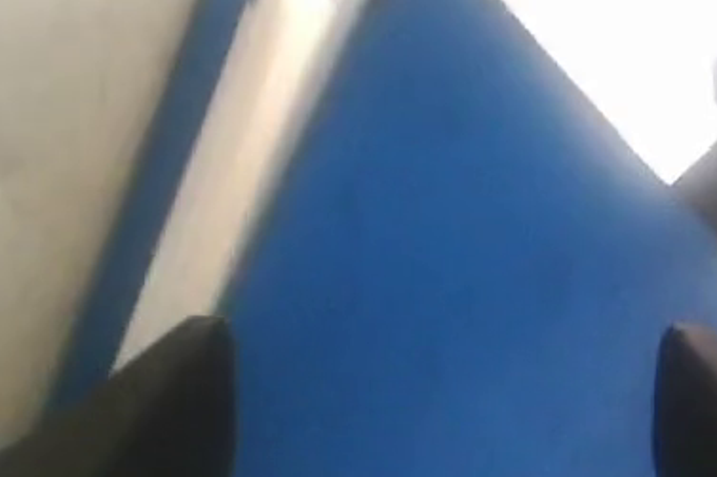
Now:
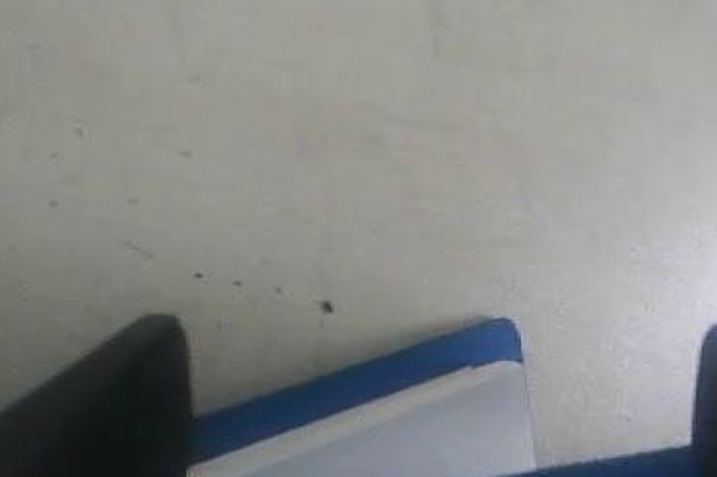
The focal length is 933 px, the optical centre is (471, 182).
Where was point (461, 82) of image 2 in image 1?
[75, 245]
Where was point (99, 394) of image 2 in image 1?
on the gripper
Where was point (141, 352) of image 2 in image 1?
on the gripper
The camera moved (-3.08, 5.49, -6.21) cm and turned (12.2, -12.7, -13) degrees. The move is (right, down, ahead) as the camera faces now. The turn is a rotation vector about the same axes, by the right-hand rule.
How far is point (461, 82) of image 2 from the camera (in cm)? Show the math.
Same point in image 1: (75, 245)
Lens distortion: small
With the camera's turn undone = (75, 245) rotated by (-12.2, 12.7, 13) degrees = (268, 372)
Disparity in y = 372 - 82 = 290 px
Pixels from centre = 372 - 182 = 190 px
Depth = (focal length * move down - pixels from centre * move ahead) / disparity = (933 * 5.49 - 190 * (-6.21)) / 290 = (5122.17 - (-1179.9)) / 290 = 6302.07 / 290 = 21.7 cm
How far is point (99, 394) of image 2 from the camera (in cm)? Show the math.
Same point in image 1: it moves with the camera, so can't triangulate
Estimated depth: about 9.2 cm
